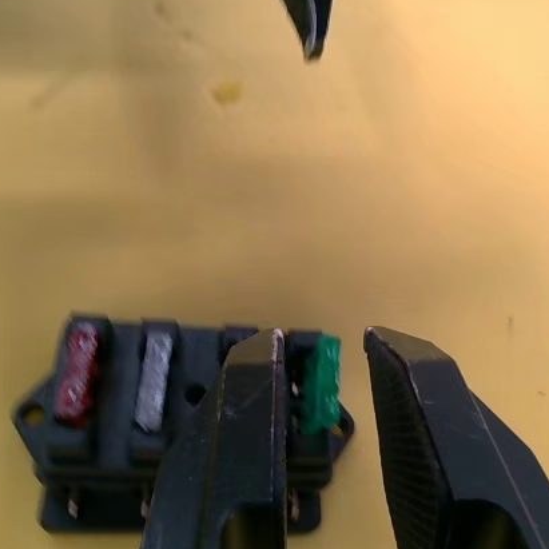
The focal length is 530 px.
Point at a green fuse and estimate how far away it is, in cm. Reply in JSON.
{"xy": [322, 413], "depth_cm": 10.7}
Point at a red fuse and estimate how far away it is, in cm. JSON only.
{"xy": [72, 406], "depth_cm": 10.3}
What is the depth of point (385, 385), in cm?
8.8
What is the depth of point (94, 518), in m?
0.113
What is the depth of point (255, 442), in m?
0.063
